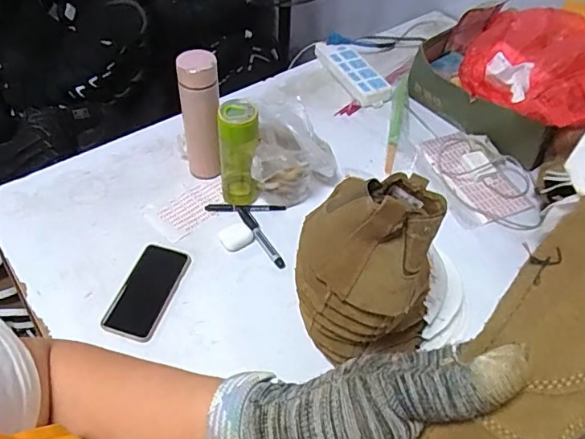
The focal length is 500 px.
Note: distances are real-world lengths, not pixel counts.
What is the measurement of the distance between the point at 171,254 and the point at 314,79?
1.942 ft

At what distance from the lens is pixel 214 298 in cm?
79.4

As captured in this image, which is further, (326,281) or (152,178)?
(152,178)

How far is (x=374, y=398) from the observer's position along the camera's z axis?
0.226 m

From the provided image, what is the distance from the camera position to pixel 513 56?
1054mm

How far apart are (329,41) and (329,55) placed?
5.7cm

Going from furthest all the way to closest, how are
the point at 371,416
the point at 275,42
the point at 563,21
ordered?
the point at 275,42 > the point at 563,21 > the point at 371,416

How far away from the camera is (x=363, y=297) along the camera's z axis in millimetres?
572

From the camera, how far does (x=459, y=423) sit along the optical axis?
0.236 metres

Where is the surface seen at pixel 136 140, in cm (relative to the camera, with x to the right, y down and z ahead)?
(-32.5, -16.4, 103.0)

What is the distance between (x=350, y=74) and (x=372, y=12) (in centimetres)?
54.5

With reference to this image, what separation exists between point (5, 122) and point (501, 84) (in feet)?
4.688

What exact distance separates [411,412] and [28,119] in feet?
5.364

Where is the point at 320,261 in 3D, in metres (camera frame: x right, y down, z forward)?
(0.032, 0.050, 0.595)

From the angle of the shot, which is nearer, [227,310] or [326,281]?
[326,281]

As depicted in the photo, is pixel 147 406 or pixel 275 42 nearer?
pixel 147 406

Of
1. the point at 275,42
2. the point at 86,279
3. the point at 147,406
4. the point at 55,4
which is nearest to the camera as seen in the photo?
the point at 147,406

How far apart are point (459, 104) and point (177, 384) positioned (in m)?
0.945

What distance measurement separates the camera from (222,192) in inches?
36.54

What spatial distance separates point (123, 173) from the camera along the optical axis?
3.185ft

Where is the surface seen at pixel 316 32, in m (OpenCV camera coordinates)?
(0.075, -0.610, 1.671)

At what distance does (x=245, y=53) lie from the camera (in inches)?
78.78

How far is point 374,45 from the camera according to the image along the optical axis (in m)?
1.337
